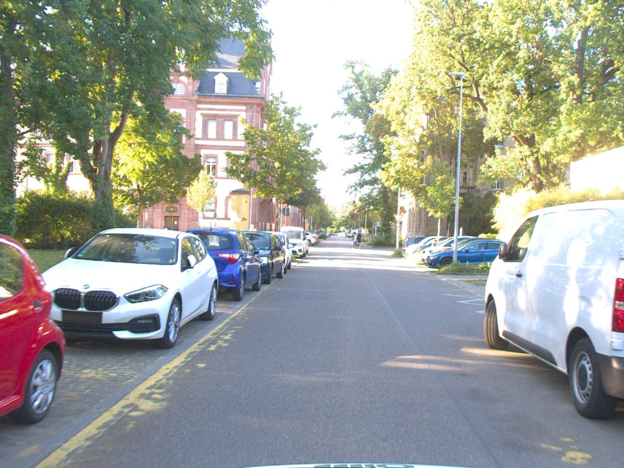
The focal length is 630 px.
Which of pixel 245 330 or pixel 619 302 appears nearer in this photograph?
pixel 619 302

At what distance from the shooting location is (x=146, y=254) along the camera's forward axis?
424 inches

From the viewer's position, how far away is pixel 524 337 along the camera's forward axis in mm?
7305

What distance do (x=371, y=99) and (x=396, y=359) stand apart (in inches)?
2647

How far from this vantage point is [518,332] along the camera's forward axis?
25.1ft

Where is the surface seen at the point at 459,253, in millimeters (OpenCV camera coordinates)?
(6582, 822, 27901)

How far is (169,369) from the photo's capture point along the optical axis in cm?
706

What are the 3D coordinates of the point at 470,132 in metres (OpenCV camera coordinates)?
(17.53, -10.67, 69.03)

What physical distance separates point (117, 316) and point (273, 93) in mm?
27832

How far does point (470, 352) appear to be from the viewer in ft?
27.7

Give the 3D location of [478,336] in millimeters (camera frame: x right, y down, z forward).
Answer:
(2594, 1523, 9747)

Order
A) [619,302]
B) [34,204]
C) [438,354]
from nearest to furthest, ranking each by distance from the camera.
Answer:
[619,302] → [438,354] → [34,204]

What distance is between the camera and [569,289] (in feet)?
19.8

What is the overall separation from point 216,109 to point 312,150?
122 feet

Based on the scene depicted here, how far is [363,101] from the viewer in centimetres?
7647

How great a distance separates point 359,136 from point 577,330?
242 feet

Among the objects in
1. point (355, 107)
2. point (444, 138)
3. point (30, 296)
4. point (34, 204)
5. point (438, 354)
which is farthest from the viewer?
point (355, 107)

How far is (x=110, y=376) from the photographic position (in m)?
6.56

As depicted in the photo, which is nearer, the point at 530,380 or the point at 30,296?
the point at 30,296

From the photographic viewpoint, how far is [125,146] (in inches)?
1375

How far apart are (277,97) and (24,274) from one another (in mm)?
30709

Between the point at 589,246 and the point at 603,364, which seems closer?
the point at 603,364

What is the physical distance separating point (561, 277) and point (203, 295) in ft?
18.1
